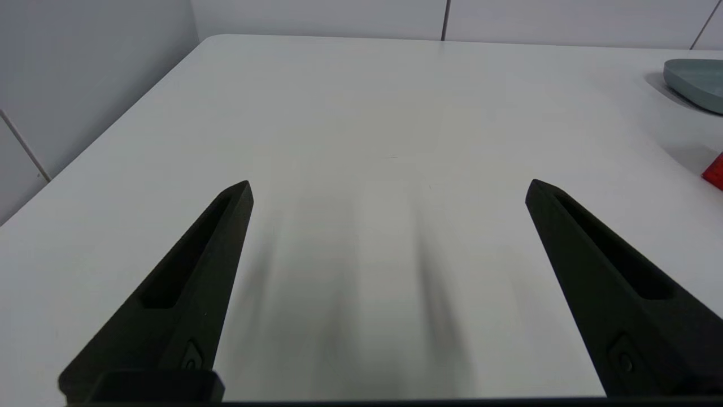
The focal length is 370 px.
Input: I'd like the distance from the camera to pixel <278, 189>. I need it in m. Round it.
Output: The depth of pixel <278, 189> is 0.29m.
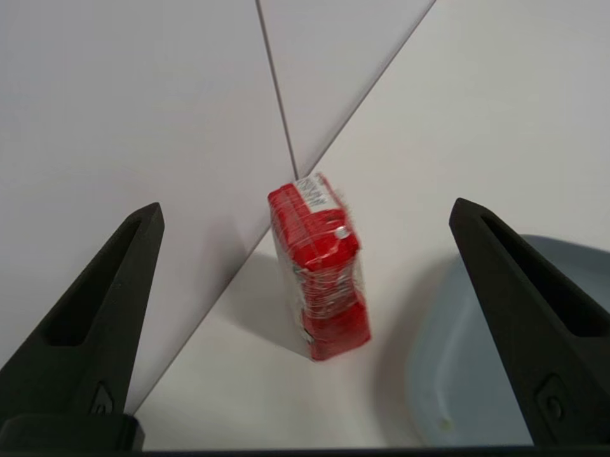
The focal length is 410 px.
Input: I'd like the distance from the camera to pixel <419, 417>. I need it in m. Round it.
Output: The depth of pixel <419, 417> is 0.20m.
